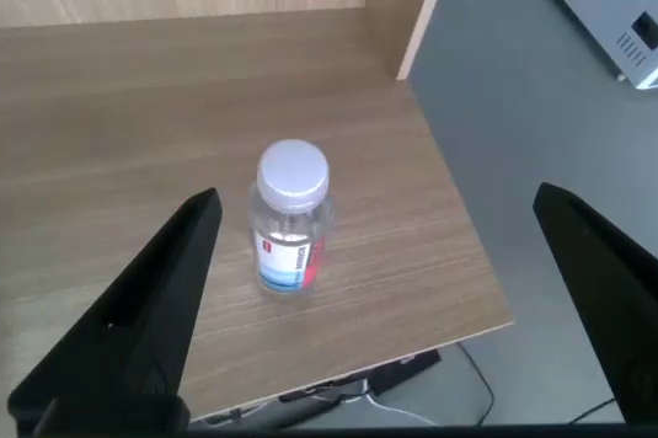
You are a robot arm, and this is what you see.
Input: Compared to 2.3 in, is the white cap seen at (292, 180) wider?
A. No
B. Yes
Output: A
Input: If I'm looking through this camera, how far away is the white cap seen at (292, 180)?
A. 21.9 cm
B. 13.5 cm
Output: A
